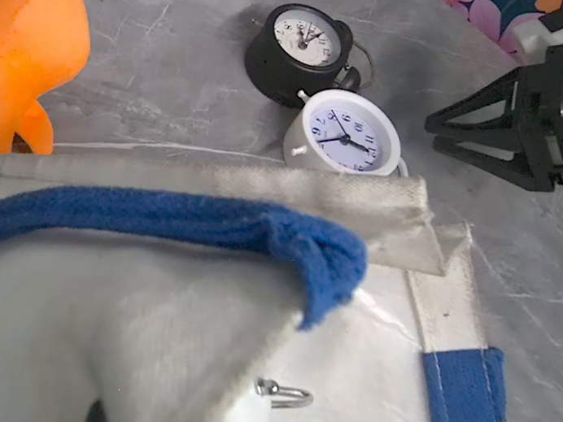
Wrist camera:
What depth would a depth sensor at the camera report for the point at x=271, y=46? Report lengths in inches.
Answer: 19.4 in.
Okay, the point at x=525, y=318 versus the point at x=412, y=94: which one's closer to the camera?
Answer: The point at x=525, y=318.
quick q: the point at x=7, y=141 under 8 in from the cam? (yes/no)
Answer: No.
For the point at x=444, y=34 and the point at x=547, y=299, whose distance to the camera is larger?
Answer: The point at x=444, y=34.
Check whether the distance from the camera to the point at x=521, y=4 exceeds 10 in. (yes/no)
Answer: Yes.
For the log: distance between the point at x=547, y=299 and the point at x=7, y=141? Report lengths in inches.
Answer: 17.9 in.
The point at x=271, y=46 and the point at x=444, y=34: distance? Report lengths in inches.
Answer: 9.8 in.
